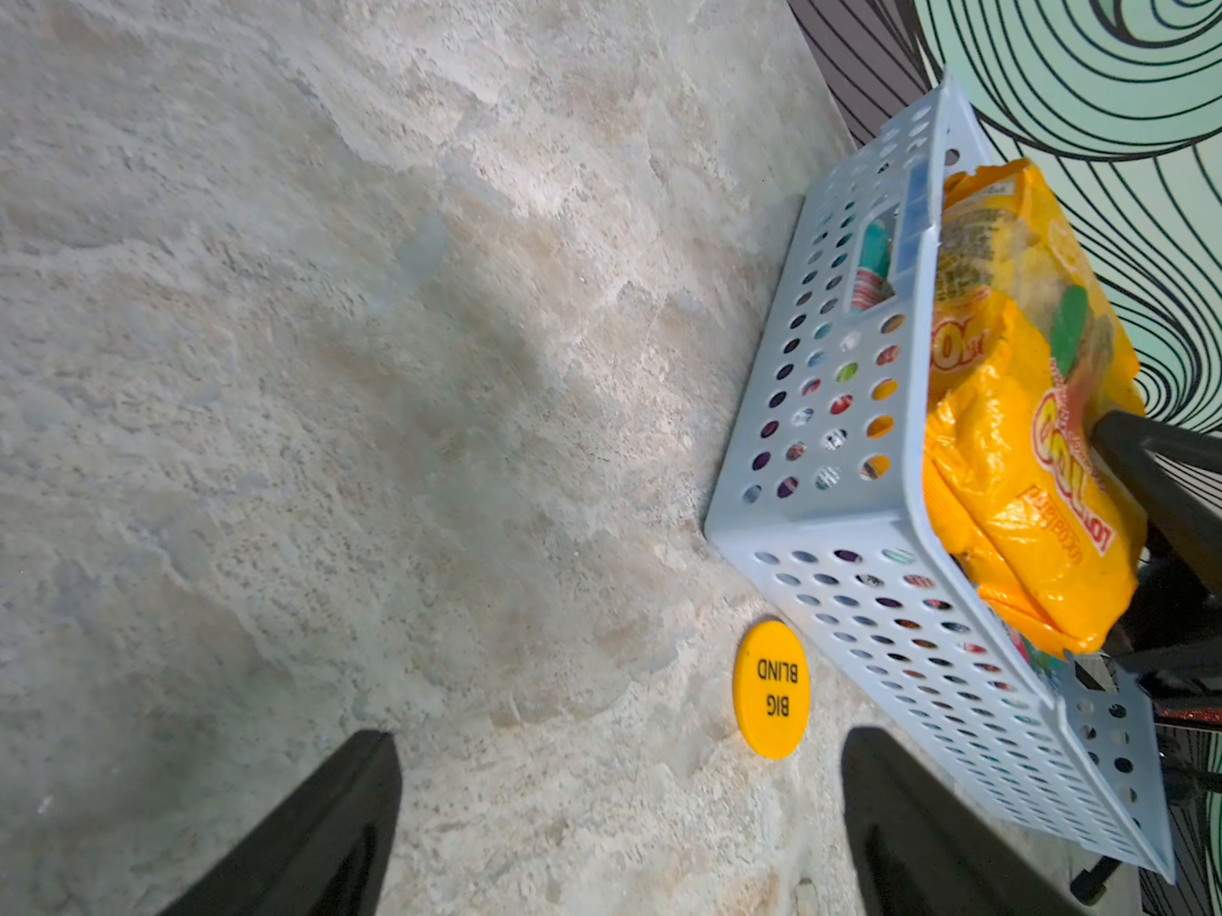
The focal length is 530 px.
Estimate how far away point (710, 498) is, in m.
0.215
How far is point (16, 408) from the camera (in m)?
0.095
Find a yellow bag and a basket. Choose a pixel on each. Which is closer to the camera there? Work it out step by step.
Yellow bag: pixel (1039, 522), depth ≈ 19.0 cm
Basket: pixel (819, 526), depth ≈ 16.3 cm
Compare the depths: 16.3 < 19.0
Answer: basket
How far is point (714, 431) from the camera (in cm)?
22.5
